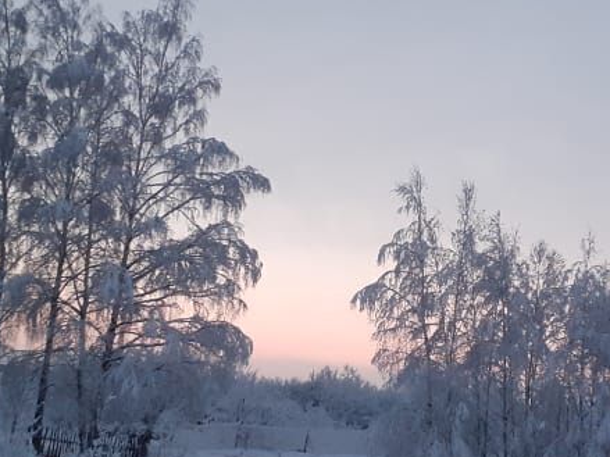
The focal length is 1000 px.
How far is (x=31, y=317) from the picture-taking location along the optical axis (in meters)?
25.8

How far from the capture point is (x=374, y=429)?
28572mm

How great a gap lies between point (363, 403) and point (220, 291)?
38.4m

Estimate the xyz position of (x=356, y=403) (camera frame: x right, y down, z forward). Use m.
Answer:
(3.23, 10.87, 62.23)

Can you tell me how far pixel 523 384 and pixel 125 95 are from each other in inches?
556

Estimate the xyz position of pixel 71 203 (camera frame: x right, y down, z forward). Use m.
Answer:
(-5.83, -0.63, 25.81)

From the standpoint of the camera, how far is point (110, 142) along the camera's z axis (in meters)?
26.2

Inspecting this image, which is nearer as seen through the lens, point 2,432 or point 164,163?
point 2,432

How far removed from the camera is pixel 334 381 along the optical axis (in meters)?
66.8

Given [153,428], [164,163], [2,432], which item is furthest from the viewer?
[164,163]

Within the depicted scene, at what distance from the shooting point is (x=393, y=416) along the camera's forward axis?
28.3 m

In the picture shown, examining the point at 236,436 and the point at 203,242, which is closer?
the point at 203,242

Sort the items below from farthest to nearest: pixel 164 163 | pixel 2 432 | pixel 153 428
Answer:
1. pixel 164 163
2. pixel 153 428
3. pixel 2 432

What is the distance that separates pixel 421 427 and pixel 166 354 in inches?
302

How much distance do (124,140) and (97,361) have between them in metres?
5.65

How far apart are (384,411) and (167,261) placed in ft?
26.2

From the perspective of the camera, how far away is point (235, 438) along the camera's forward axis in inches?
1486

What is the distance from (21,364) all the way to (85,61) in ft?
25.8

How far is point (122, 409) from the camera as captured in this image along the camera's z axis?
24960 millimetres

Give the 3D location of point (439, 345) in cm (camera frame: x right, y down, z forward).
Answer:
(394, 340, 2896)

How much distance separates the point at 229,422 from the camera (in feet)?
144

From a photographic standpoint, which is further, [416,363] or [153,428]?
[416,363]

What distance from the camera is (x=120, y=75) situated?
2666 cm
